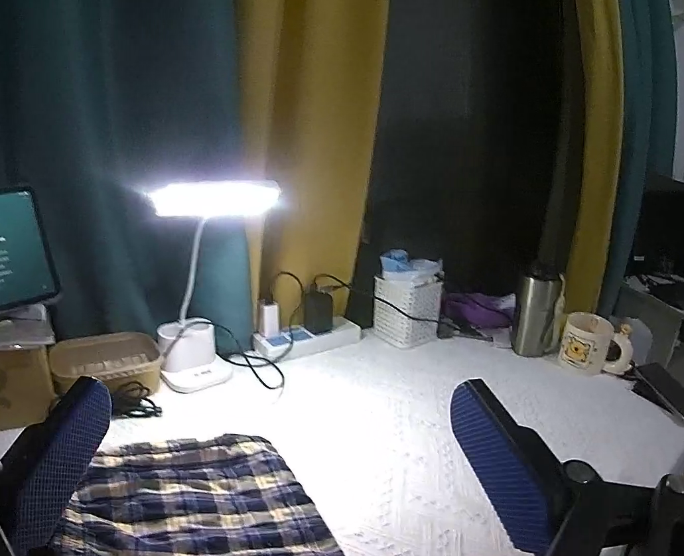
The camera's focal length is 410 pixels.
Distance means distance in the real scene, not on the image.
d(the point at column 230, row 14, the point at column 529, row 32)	0.871 m
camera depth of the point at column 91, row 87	0.413 m
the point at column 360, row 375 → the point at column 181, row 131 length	0.445 m
